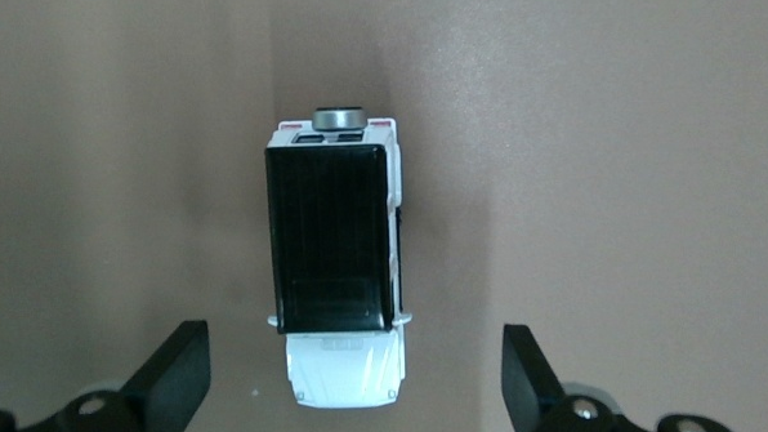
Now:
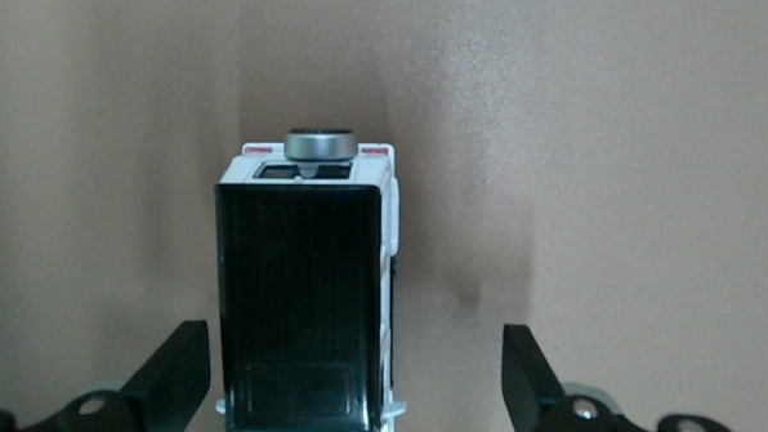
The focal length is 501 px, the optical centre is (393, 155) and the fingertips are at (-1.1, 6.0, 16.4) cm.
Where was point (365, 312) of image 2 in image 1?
[377, 239]
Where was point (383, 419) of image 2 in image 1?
[394, 325]
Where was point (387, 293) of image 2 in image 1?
[394, 231]
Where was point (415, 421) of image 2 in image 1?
[419, 333]
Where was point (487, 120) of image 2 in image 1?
[469, 97]
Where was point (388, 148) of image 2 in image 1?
[391, 121]
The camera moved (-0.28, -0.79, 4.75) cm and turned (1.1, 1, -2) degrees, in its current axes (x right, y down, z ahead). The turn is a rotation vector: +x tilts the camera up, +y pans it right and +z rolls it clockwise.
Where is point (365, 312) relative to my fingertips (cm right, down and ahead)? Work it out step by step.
In image 1: (377, 239)
Lens distortion: small
Without the rotation = (377, 239) rotated by (-1.1, -1, 2) degrees = (365, 248)
Shift in y = 248 - 312 = -64 px
Pixels from centre = 248 - 155 = 93 px
Depth = (focal length * move down - pixels from centre * move ahead) / shift = (501 * (-0.79) - 93 * 4.75) / (-64) = (-395.79 - 441.75) / (-64) = -837.54 / (-64) = 13.1 cm
Right of the camera = (x - centre x) * depth / focal length = (365 - 393) * 13.1 / 501 = -0.7 cm
Down from the camera = (y - centre y) * depth / focal length = (312 - 155) * 13.1 / 501 = 4.1 cm
Offset = (right, down, depth) - fingertips = (-0.7, 4.1, 13.1) - (-1.1, 6.0, 16.4) = (0.4, -1.9, -3.3) cm
If I closed now, would that point be between the fingertips? no
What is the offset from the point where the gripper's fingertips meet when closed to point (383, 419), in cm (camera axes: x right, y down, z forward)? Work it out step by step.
In image 1: (394, 325)
Lens distortion: small
Without the rotation = (394, 325) rotated by (-1.1, -1, 2) degrees = (379, 336)
Shift in y = 336 - 419 = -83 px
Pixels from centre = 336 - 155 = 181 px
Depth = (focal length * move down - pixels from centre * move ahead) / shift = (501 * (-0.79) - 181 * 4.75) / (-83) = (-395.79 - 859.75) / (-83) = -1255.54 / (-83) = 15.1 cm
Right of the camera = (x - centre x) * depth / focal length = (383 - 393) * 15.1 / 501 = -0.3 cm
Down from the camera = (y - centre y) * depth / focal length = (419 - 155) * 15.1 / 501 = 8.0 cm
Offset = (right, down, depth) - fingertips = (-0.3, 8.0, 15.1) - (-1.1, 6.0, 16.4) = (0.8, 2.0, -1.3) cm
If I closed now, would that point be between the fingertips? no
